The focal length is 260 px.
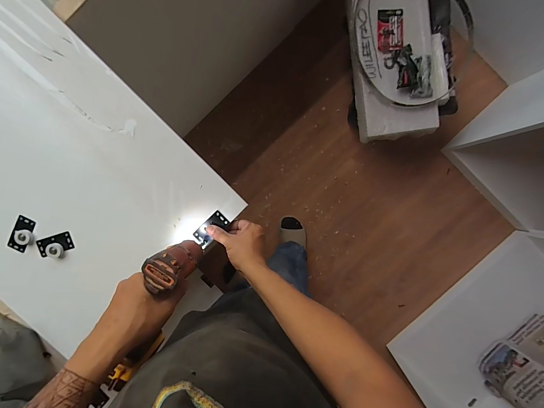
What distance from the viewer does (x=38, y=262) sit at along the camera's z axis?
21.72 inches

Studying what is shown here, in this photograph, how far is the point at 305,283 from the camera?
832 millimetres

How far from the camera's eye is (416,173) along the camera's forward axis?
1.206 meters

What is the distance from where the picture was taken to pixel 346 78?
120.3 centimetres

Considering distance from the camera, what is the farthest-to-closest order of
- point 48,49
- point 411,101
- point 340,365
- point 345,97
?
point 345,97 → point 411,101 → point 48,49 → point 340,365

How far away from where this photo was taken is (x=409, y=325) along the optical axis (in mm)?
1336

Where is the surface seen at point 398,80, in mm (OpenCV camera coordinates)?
(449, -438, 924)

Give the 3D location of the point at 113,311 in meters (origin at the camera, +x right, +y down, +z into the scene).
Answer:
(-0.220, 0.148, 0.362)

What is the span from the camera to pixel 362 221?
125.3cm

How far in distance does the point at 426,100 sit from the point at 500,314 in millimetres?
1037

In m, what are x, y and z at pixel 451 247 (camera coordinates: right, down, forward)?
(0.852, 0.208, 1.239)

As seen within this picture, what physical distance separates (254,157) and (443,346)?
1322 millimetres

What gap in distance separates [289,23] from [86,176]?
3.752ft

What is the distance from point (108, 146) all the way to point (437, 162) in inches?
50.89

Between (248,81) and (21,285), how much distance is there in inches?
43.00

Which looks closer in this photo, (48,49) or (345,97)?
(48,49)

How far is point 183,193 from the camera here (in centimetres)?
53.4

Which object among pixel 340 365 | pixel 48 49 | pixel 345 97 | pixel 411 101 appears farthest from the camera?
pixel 345 97

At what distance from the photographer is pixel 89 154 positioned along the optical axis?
537 mm

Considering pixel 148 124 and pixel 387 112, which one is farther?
pixel 387 112

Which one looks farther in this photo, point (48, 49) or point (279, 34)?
point (279, 34)

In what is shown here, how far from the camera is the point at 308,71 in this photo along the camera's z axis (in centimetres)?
119.9

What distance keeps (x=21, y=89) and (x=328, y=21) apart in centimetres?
110.7
